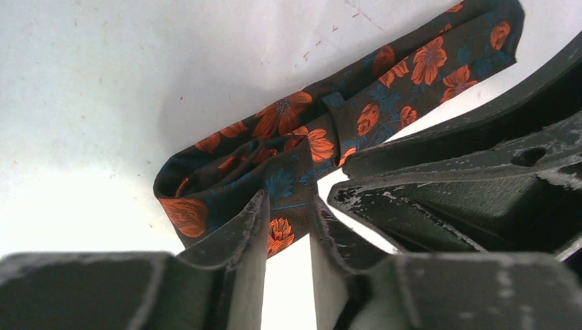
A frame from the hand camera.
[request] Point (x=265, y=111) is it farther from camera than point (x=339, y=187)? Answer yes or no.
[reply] Yes.
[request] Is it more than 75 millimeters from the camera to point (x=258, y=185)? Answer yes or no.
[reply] Yes.
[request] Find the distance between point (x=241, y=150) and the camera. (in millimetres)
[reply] 155 millimeters.
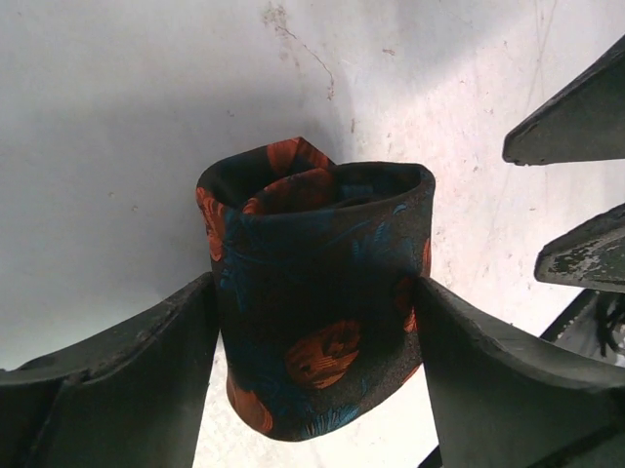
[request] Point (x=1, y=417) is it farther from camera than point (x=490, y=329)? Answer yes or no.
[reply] No.
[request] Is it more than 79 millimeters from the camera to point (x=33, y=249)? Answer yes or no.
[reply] Yes.
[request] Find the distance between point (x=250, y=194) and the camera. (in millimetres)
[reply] 148 millimeters.
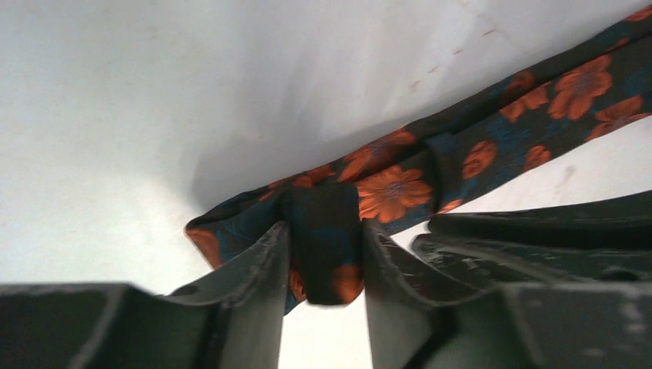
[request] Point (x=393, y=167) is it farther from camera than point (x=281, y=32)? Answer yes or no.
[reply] Yes.
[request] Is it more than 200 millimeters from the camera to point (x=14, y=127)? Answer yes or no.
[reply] No.
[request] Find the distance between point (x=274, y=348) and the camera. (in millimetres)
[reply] 103 millimeters.
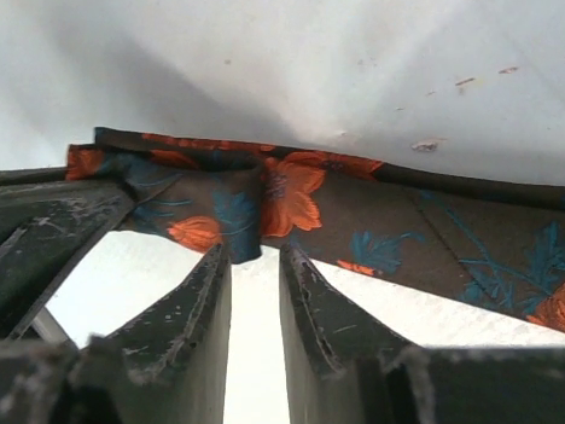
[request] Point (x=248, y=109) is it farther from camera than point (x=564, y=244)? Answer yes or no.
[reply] Yes.
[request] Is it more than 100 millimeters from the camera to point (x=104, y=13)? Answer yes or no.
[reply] Yes.
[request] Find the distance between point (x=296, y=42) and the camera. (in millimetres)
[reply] 165 millimeters.
